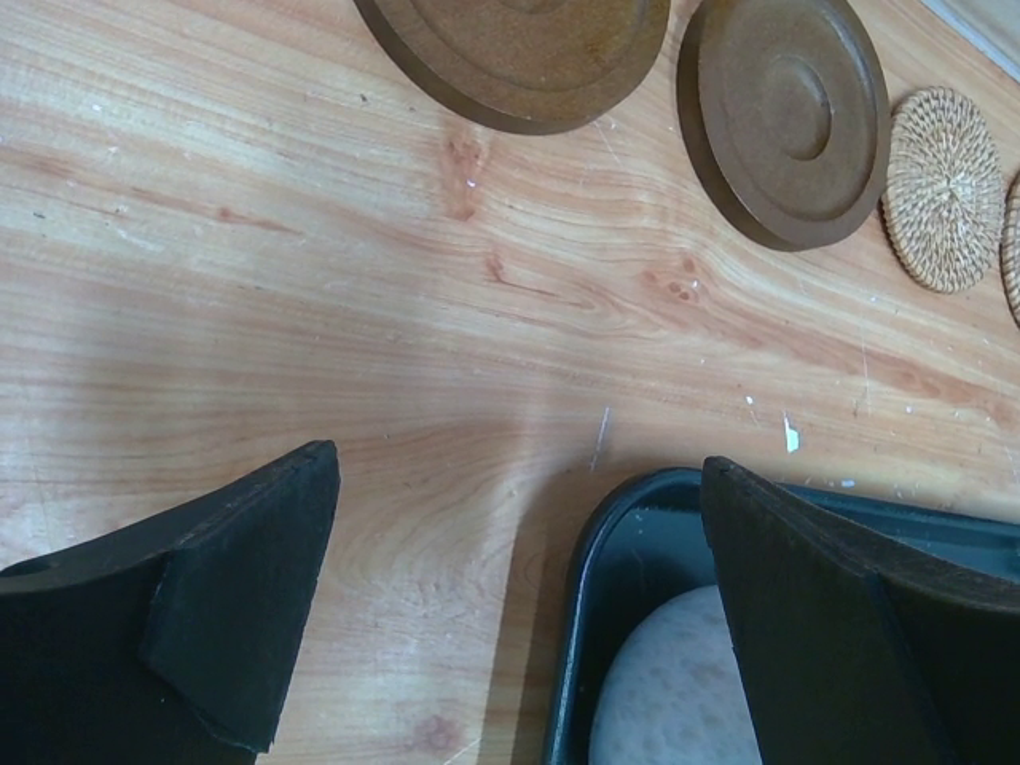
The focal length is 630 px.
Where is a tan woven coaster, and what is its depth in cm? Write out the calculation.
Pixel: (944, 203)
Edge pixels: (943, 88), (943, 292)
Span in pixels = 292 - 88 = 204 px
Real span ~ 9.6 cm
Distance = focal length * real span / span in pixels = 630 * 9.6 / 204 = 29.6 cm
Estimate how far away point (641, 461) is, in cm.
21.8
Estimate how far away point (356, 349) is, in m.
0.173
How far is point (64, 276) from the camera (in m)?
0.142
